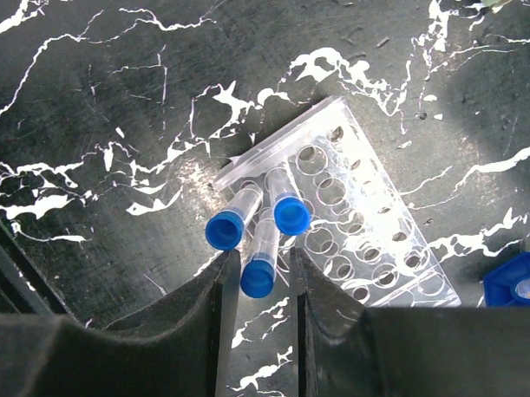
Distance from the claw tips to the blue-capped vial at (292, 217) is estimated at 1 in.
